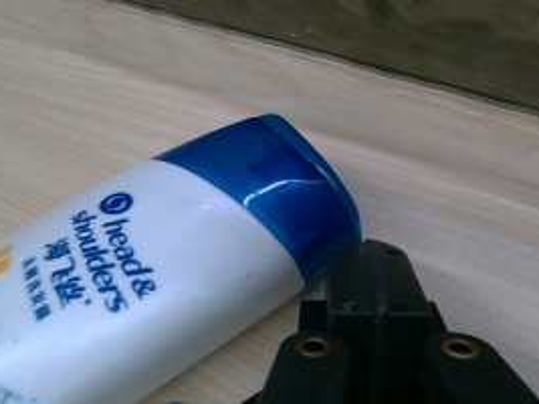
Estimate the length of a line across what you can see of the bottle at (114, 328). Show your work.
Physical span ≈ 5.0 cm
Edge pixels: (42, 219), (154, 388)
Span in pixels = sqrt((154 - 42)^2 + (388 - 219)^2) = 203 px
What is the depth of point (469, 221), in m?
0.13
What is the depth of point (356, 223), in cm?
9.7
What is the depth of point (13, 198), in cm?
15.4
